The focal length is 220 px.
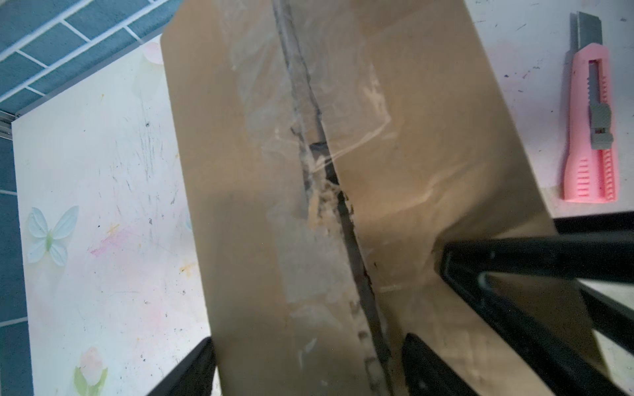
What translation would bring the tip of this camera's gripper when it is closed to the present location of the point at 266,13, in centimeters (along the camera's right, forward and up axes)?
(-1.7, 0.1, 13.2)

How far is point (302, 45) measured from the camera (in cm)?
9.4

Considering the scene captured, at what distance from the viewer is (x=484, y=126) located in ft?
0.28

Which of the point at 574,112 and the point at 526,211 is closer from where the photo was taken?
the point at 526,211

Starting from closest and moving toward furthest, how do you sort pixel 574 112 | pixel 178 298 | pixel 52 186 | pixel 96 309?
1. pixel 574 112
2. pixel 178 298
3. pixel 96 309
4. pixel 52 186

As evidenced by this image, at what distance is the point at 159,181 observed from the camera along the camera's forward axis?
12.38 inches

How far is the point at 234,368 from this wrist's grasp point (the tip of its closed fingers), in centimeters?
2.9

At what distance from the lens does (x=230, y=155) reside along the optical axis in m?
0.10

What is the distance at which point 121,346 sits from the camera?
301mm

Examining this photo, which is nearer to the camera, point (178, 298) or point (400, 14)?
point (400, 14)

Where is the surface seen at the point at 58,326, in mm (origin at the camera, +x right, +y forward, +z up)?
(-372, 329, -151)

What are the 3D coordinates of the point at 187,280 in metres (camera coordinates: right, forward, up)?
(-0.157, 0.288, -0.076)

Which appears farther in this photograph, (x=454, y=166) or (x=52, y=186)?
(x=52, y=186)

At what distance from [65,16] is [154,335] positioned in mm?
444

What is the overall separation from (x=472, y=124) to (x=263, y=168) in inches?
3.28

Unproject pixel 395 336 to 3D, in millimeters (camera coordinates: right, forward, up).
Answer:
(36, 91, -46)

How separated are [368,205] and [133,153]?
38.1 cm

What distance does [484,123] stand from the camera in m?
0.08

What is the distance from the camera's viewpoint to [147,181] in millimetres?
320

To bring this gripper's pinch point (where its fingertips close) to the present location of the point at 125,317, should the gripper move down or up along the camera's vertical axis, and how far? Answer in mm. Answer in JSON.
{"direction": "down", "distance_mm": 77}

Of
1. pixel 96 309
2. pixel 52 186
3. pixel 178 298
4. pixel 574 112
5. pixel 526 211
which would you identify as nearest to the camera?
pixel 526 211

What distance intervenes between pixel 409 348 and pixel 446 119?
84 millimetres

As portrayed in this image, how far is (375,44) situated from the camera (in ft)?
0.31

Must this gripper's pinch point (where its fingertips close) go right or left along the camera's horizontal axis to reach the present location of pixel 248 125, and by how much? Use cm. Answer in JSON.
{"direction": "left", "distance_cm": 2.5}

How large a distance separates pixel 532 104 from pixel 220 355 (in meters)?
0.33

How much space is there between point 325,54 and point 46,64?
548 mm

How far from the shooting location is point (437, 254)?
9.0 centimetres
